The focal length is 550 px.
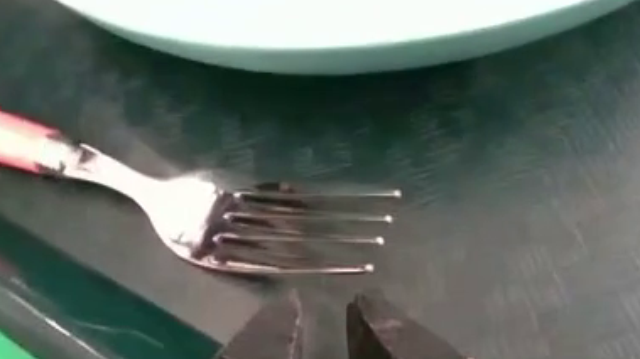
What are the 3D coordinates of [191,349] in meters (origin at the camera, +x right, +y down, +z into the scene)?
(-0.031, 0.041, 0.128)

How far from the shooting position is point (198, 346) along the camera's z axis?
0.129 meters

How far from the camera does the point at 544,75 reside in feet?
0.507

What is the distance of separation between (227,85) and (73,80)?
0.054 metres

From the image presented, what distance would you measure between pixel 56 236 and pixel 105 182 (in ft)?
0.068

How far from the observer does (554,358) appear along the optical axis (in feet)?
0.394

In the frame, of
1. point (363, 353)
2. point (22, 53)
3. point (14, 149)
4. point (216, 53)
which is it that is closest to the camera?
point (363, 353)

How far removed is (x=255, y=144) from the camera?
157 millimetres

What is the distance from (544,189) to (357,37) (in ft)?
0.201

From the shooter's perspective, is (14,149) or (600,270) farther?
(14,149)

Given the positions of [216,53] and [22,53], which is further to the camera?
[22,53]

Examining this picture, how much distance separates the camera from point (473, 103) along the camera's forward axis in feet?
0.503

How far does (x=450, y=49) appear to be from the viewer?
12.0 cm

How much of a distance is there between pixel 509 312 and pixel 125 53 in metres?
0.140

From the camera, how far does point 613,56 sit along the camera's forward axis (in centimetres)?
15.4

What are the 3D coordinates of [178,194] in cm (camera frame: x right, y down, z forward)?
(-3.9, 0.4, 15.0)

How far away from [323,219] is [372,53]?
0.149 ft

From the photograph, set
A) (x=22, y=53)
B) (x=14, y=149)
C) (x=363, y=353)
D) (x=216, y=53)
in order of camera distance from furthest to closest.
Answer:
1. (x=22, y=53)
2. (x=14, y=149)
3. (x=216, y=53)
4. (x=363, y=353)

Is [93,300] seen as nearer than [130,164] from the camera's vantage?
Yes

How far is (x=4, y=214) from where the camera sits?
6.19 inches

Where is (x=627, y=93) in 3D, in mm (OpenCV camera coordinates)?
(79, -22, 149)

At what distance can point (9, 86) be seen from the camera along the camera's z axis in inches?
7.18
